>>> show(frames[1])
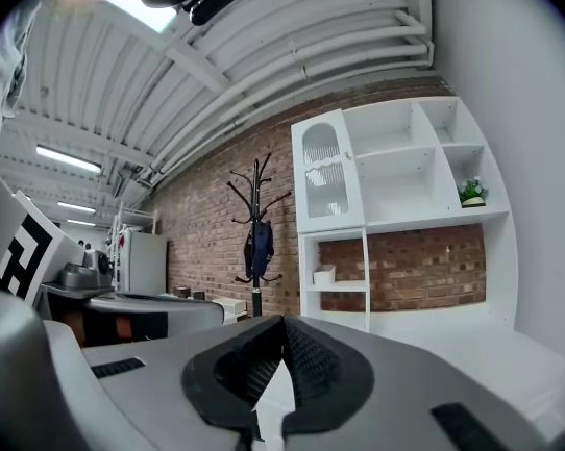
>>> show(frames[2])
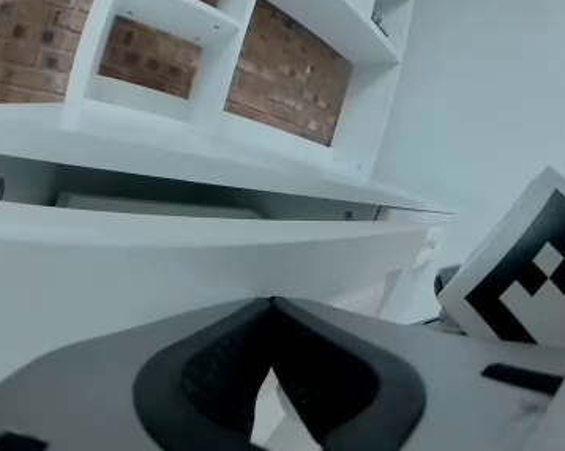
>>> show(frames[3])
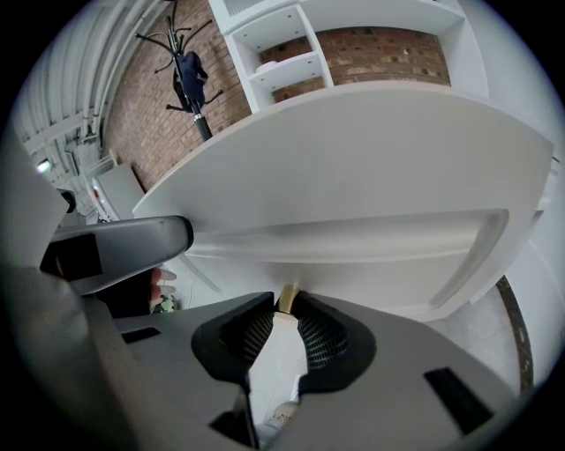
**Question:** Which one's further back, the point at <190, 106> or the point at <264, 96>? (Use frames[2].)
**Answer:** The point at <264, 96>.

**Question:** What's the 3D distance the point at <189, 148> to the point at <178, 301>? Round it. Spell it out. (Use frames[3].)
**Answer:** One hundred twenty-nine centimetres.

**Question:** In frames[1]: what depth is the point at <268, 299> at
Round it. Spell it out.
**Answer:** One hundred twelve centimetres.

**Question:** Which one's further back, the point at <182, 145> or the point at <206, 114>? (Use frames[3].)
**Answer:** The point at <182, 145>.

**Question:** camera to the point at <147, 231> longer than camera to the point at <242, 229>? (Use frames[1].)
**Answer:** Yes.

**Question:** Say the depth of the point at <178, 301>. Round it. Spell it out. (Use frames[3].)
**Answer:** Eighty-six centimetres.

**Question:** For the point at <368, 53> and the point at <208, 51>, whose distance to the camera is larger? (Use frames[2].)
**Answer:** The point at <368, 53>.

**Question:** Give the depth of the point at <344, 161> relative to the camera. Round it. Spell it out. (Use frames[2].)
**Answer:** One hundred six centimetres.

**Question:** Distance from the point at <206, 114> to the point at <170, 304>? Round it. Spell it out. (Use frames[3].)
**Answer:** One hundred forty-one centimetres.

